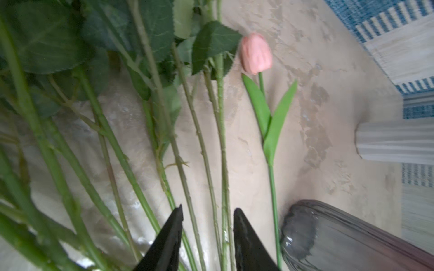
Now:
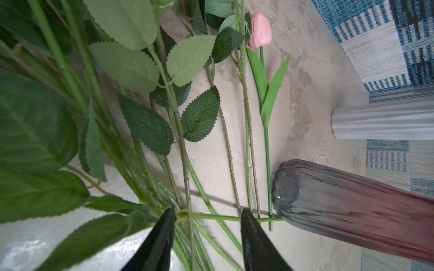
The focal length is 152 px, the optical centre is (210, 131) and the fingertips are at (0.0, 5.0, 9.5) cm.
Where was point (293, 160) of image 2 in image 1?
[306, 203]
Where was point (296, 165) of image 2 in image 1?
[309, 211]
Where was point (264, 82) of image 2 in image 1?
[266, 113]
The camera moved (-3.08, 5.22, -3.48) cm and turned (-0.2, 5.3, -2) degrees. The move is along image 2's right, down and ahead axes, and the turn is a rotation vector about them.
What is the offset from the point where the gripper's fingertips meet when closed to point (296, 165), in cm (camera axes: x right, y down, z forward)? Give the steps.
Same point in image 1: (309, 211)
Lens distortion: small
With the camera's turn undone = (309, 211) rotated by (0.2, -5.3, 2) degrees = (287, 209)
Shift in y = 209 - 165 = 44 px
Pixels from centre = 209 - 131 = 78 px
Depth = (focal length * move down - pixels from centre * move ahead) / shift = (152 * 5.22 - 78 * (-3.48)) / 44 = (793.44 - (-271.44)) / 44 = 1064.88 / 44 = 24.2 cm
Right of the camera ≈ 13.8 cm
Down from the camera ≈ 5.1 cm
From the fingertips = (right, down, depth) - fingertips = (13.8, 5.1, 24.2) - (0.0, 5.0, 9.5) = (13.8, 0.1, 14.7) cm
Between the fingers? no
